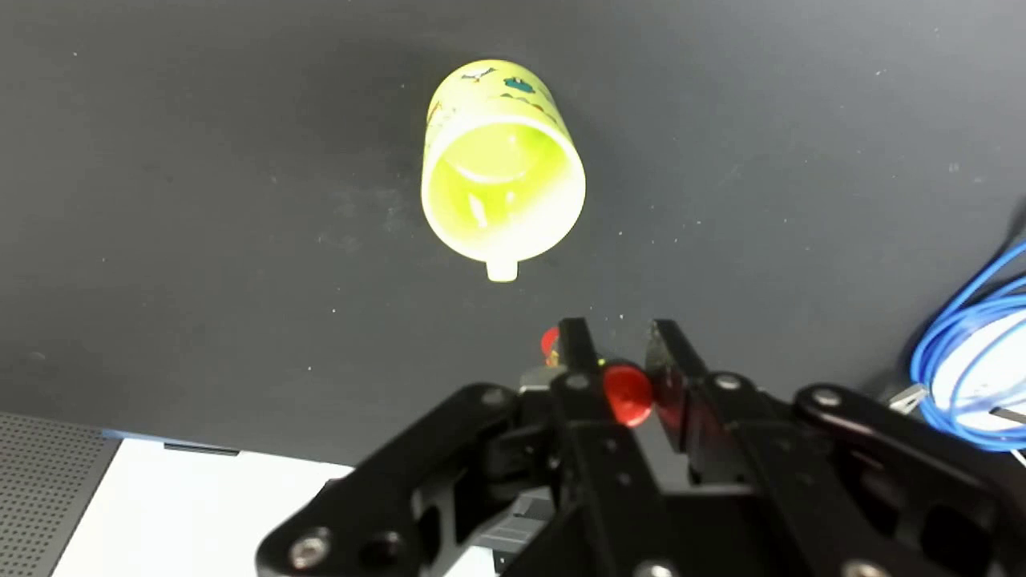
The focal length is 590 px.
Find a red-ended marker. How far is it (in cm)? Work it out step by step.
Pixel: (625, 381)
Endpoints: (618, 364), (640, 423)
Size in pixels = √((640 − 618)² + (423 − 364)²) = 63 px
Physical size ≈ 1.6 cm
Distance = focal length × physical size / size in pixels = 590 × 1.6 / 63 = 15.0 cm
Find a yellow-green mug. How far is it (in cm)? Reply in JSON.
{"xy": [503, 169], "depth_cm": 38.4}
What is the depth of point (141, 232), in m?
0.403
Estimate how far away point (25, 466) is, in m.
0.874
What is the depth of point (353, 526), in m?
0.086
